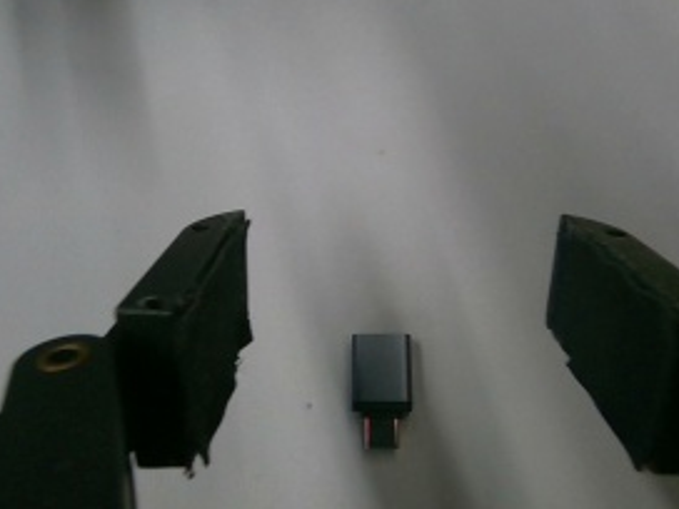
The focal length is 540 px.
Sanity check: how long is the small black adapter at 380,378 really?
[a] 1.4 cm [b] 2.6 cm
b
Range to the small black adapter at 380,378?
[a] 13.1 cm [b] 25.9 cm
a
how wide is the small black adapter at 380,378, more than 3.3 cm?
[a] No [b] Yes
a
